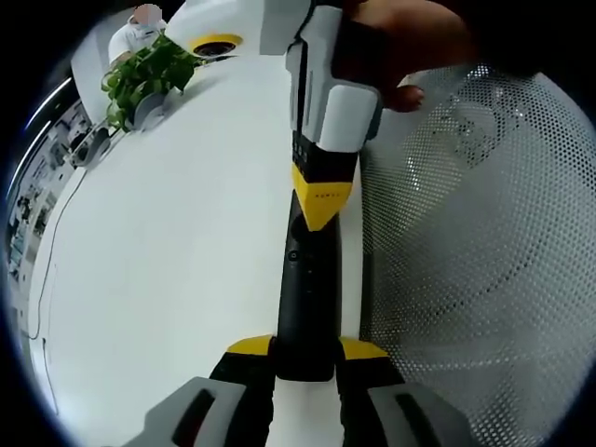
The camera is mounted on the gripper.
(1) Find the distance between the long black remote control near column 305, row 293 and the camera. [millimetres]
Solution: approximately 118mm
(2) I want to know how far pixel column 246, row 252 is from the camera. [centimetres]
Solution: approximately 15.0cm
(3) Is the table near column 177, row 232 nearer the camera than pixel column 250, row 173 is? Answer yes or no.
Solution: yes
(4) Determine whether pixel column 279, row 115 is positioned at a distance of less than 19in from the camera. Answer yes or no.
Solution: yes
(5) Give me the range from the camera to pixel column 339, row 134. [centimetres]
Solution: approximately 6.8cm
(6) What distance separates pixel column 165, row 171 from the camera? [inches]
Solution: approximately 8.2in
